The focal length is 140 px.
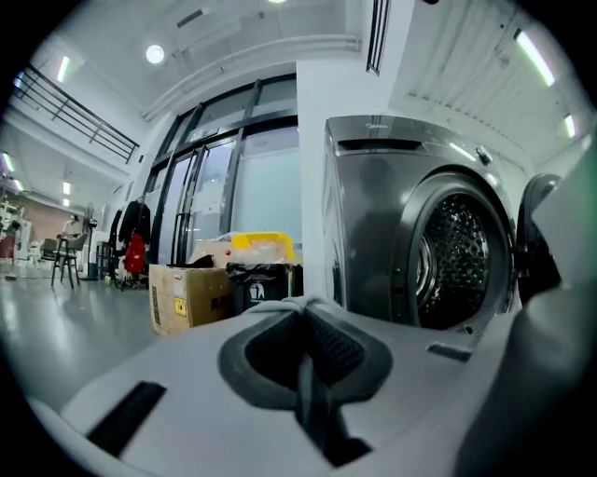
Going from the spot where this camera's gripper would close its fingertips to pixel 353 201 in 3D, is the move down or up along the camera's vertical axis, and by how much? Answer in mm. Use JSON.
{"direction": "up", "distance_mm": 109}

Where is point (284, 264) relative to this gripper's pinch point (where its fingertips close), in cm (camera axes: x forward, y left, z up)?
(64.7, 9.3, -9.6)

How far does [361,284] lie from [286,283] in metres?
0.628

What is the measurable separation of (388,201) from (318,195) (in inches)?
39.13

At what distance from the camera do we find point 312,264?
105.6cm

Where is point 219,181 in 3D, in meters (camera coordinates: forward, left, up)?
(1.756, 1.142, 0.791)

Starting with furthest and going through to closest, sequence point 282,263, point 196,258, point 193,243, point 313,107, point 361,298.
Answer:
point 193,243
point 313,107
point 196,258
point 282,263
point 361,298

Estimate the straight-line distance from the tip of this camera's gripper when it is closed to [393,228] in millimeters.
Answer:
170

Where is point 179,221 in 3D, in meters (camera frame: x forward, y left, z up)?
(1.720, 1.809, 0.235)

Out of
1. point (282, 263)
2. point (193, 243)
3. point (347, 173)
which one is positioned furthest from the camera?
point (193, 243)

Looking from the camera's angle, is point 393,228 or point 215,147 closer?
point 393,228

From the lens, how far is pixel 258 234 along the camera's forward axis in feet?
2.648

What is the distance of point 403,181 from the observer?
0.199 m

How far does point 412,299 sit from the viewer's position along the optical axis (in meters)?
0.180

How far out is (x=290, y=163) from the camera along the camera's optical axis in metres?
1.661

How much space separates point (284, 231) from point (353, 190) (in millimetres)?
1335

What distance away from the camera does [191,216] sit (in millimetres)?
1737

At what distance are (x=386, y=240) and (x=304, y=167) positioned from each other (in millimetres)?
1216

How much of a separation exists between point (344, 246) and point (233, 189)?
1852mm

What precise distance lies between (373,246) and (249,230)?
155.4 centimetres

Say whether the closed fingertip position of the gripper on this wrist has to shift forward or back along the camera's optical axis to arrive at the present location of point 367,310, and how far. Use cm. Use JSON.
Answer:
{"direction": "forward", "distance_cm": 7.2}

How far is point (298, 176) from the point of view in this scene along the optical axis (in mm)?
1605

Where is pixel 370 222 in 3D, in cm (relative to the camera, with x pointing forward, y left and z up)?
(20.0, -10.7, 2.2)

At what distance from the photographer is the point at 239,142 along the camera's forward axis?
1798 mm

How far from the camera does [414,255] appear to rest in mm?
192

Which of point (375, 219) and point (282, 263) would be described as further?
point (282, 263)

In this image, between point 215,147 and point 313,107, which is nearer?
point 313,107
